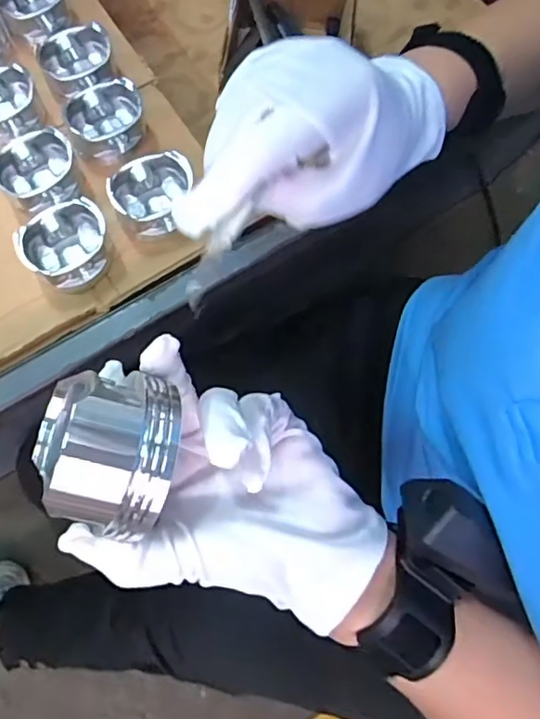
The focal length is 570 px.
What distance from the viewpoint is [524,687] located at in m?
0.322

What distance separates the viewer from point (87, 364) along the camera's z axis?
38.2cm

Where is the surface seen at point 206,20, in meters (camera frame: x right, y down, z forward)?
(-0.085, -0.463, 0.699)

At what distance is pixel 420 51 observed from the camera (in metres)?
0.313

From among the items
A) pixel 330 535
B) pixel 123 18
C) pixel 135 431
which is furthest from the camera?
pixel 123 18

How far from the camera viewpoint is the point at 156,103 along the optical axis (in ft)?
1.785

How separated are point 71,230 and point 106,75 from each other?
174mm

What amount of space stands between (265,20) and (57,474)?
2.047ft

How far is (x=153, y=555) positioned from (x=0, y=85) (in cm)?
46.8

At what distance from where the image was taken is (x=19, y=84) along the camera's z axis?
0.508 m

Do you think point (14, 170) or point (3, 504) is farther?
point (3, 504)

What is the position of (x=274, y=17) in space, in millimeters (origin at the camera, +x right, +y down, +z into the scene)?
(8, -450, 680)

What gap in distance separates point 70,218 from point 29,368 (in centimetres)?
16.4

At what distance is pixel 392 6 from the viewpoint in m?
0.749

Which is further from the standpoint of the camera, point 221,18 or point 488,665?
point 221,18

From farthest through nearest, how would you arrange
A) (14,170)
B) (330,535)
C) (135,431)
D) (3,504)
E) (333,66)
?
(3,504)
(14,170)
(330,535)
(135,431)
(333,66)

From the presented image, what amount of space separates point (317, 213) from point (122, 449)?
140 mm

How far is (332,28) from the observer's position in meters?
0.701

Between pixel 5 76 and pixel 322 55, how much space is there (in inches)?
16.44

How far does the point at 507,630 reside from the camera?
12.73 inches

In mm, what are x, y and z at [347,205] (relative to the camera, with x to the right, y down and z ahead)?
(36, -73, 261)

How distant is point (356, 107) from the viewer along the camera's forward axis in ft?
0.753

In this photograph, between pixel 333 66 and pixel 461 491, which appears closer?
pixel 333 66
